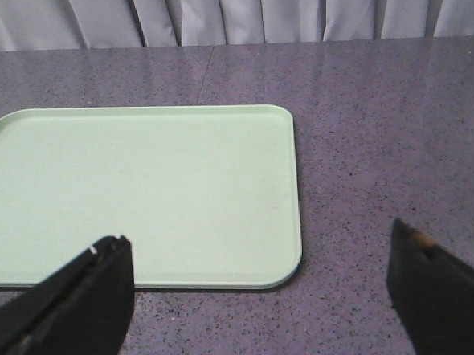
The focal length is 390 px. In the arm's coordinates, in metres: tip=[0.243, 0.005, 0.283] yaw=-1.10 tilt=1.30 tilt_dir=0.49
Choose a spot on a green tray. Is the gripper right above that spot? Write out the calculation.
Green tray: pixel (149, 187)
Going straight down, the gripper lands: below the picture
Gap right in the picture ~ -0.122 m
Gap up in the picture ~ 0.230 m
Picture right, in the arm's axes = (cos(yaw), sin(yaw)) = (cos(-1.10), sin(-1.10)) = (0.454, -0.891)
Picture up, in the arm's axes = (-sin(yaw), cos(yaw)) = (0.891, 0.454)
Move = gap right * picture right + gap up * picture up = -0.122 * (0.454, -0.891) + 0.230 * (0.891, 0.454) = (0.150, 0.213) m
Target = tip + move = (0.243, 0.005) + (0.150, 0.213) = (0.393, 0.218) m
Distance to move = sqrt(0.150**2 + 0.213**2) = 0.261 m
Lined up (within 0.02 m)? 0.261 >= 0.02, so no
